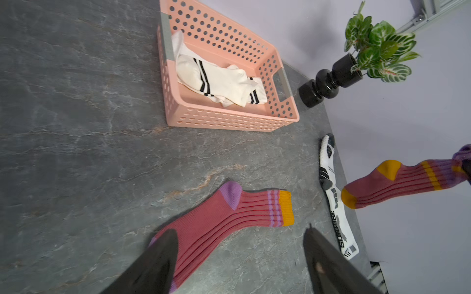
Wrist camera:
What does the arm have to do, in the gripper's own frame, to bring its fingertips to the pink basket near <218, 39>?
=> left by 1.7 inches / up by 4.7 inches / forward by 14.8 inches
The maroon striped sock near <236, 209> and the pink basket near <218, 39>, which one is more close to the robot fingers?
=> maroon striped sock
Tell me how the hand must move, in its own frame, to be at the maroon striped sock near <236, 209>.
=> left by 0.1 inches / down by 5.8 inches / forward by 6.2 inches
